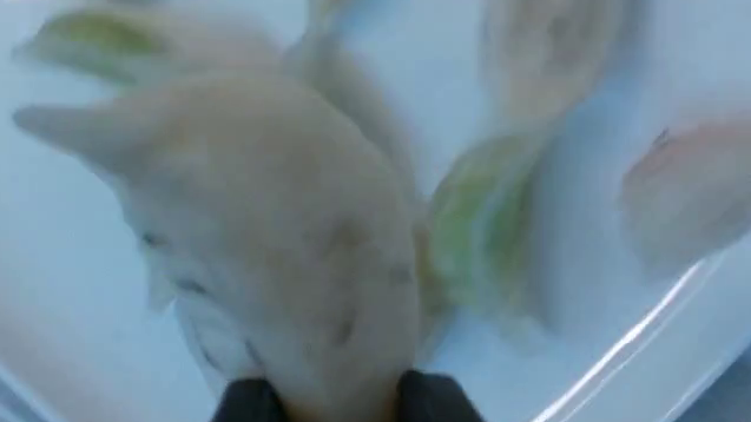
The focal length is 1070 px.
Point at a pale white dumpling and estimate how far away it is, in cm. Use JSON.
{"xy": [720, 173], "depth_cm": 23.3}
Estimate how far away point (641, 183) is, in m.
0.24
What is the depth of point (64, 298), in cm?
28.3
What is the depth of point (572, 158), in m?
0.24
